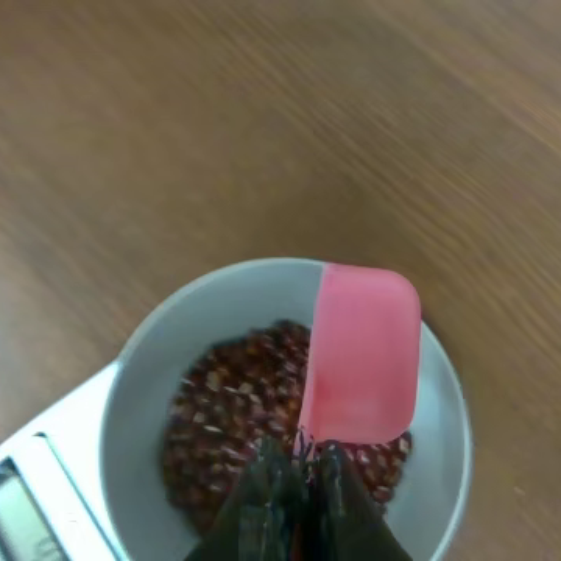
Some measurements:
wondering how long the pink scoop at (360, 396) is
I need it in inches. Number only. 1.3
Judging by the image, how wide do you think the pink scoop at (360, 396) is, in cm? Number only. 2.1
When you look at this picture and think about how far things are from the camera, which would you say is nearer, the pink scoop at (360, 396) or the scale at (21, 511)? pink scoop
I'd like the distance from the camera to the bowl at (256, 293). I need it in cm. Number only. 19.6
